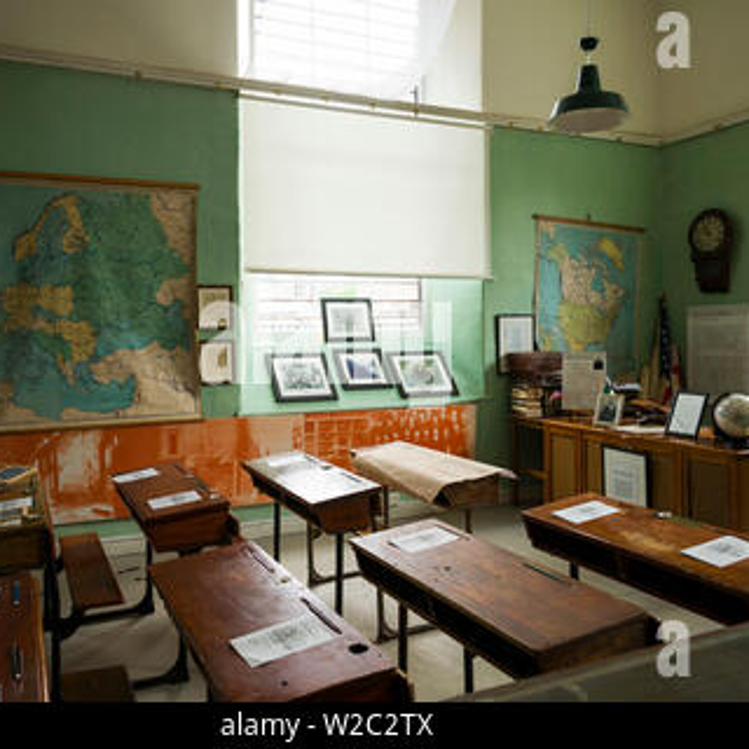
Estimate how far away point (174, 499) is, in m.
3.174
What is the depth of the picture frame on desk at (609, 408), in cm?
483.6
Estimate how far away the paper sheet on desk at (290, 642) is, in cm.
170.7
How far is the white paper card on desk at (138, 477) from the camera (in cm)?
379.3
